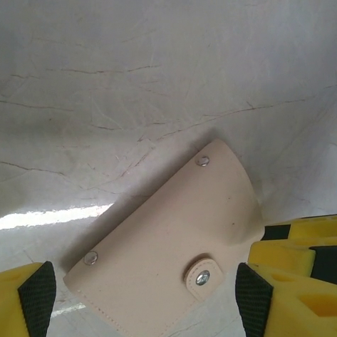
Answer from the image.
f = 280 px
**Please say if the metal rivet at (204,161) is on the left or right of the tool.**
right

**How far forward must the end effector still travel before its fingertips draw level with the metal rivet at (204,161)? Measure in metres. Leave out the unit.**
0.06

